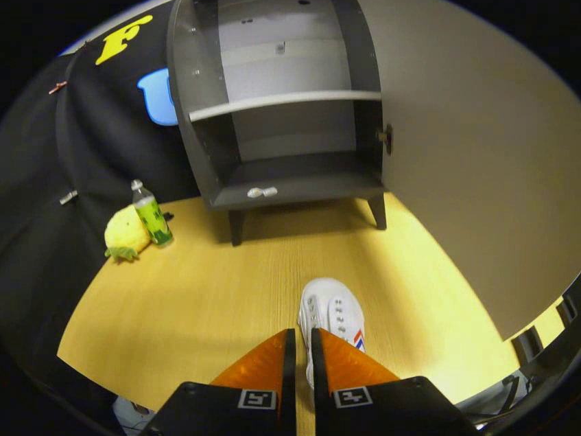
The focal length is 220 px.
camera to the yellow plush toy at pixel (125, 234) distance pls
Measure in metres. Roughly is fine. Return JSON. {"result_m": 0.45}
the depth at the surface at (202, 344), in metres? Roughly is fine. Return JSON. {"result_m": 0.27}
Compared with the white shoe at pixel (334, 308), is the dark grey shoe cabinet at pixel (281, 179) closer to the camera? Return JSON. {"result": false}
For this image, determine the depth of the pale shelf at pixel (287, 99). Measure in metres. Roughly is fine. Return JSON. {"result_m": 0.30}
How far is the surface at (302, 259) from where the picture was taken, in metres? Roughly is fine. Return JSON. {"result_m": 0.41}
